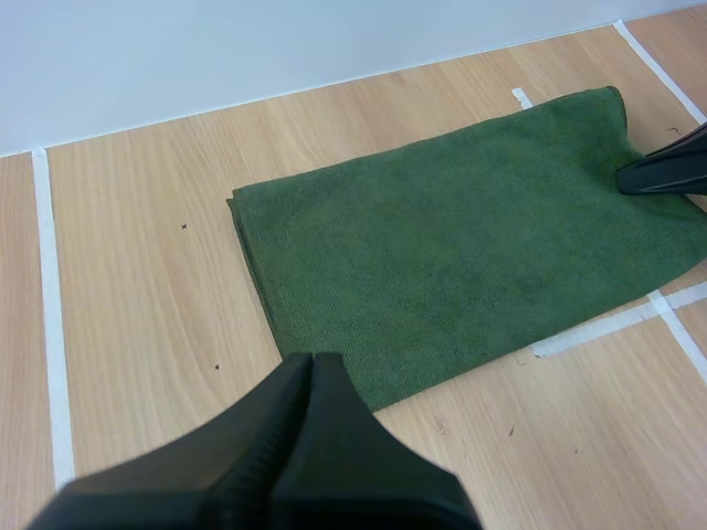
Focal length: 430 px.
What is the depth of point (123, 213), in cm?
35.0
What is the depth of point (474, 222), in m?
0.352
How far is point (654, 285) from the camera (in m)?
0.337
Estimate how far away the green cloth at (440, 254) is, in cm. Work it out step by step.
Actual size ≈ 31.3 cm
Edges: (266, 312), (621, 194)
Size in pixels = √((621 - 266)² + (312 - 194)²) = 374 px
Distance = focal length × actual size / size in pixels = 430 × 31.3 / 374 = 36.0 cm
